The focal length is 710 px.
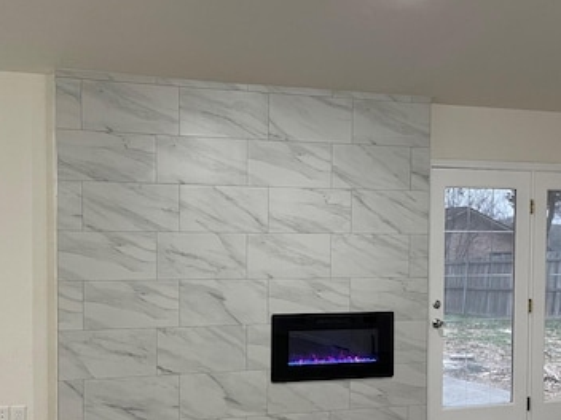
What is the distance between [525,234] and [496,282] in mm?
420

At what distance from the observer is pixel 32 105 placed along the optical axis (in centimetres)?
413

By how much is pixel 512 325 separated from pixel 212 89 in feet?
9.02

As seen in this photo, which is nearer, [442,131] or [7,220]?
[7,220]

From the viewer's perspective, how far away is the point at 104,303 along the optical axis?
162 inches

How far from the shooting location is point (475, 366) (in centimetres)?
510

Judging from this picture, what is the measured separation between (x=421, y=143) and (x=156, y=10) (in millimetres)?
2145

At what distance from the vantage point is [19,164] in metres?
4.09

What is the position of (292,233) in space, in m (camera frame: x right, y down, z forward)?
(0.07, 0.15, 4.58)

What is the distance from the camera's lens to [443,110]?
5115mm

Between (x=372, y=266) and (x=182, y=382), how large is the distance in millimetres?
1492

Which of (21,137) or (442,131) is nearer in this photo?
(21,137)

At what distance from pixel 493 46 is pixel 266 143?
1.44 metres

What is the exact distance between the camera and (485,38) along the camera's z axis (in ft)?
13.8

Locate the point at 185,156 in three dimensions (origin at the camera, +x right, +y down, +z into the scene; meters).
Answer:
(-0.58, -0.32, 4.35)

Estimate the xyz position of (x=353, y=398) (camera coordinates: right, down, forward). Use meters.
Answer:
(0.48, 1.26, 4.66)

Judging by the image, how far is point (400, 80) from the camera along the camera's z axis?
4.66 m

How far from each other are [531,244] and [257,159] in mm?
2194

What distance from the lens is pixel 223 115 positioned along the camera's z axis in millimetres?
4464

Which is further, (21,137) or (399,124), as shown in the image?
(399,124)

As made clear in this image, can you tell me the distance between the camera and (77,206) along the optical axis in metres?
4.08
